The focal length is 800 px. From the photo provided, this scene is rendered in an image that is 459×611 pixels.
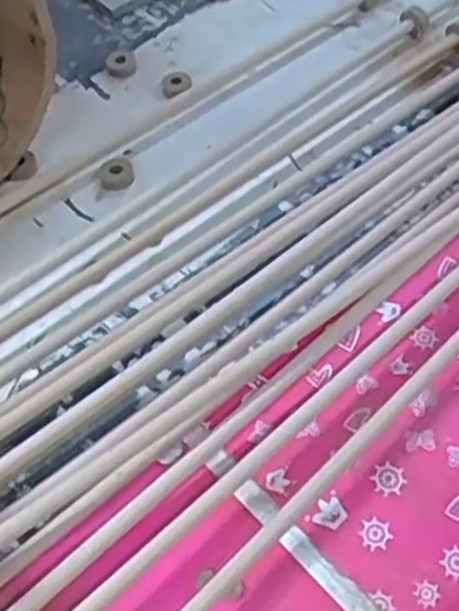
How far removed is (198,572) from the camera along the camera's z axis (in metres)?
0.430

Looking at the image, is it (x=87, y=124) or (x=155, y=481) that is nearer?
(x=155, y=481)

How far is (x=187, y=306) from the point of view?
0.529m

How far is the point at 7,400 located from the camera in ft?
1.633

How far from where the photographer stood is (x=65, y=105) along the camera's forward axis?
0.655 m

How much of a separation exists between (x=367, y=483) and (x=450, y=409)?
6.7 centimetres

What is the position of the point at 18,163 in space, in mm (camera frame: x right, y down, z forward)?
(-156, -105, 599)

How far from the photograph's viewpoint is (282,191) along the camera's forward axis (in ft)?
1.902

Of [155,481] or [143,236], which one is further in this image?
[143,236]

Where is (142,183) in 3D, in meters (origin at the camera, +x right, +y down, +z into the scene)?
(-0.064, -0.090, 0.591)

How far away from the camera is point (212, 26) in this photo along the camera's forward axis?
0.694m

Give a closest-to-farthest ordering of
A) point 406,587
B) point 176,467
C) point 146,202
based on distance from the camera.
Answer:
1. point 406,587
2. point 176,467
3. point 146,202

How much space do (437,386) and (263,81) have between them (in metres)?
0.295

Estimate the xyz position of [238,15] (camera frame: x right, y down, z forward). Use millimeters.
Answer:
(8, -261, 705)

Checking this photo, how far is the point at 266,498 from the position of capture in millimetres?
450

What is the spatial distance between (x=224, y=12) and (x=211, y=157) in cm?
18.2

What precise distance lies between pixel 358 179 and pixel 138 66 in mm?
228

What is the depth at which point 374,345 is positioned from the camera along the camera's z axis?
492 mm

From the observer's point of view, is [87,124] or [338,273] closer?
[338,273]

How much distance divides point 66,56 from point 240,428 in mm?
390

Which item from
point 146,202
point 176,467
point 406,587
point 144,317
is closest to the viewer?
point 406,587

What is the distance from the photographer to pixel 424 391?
0.475 meters

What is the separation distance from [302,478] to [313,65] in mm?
369
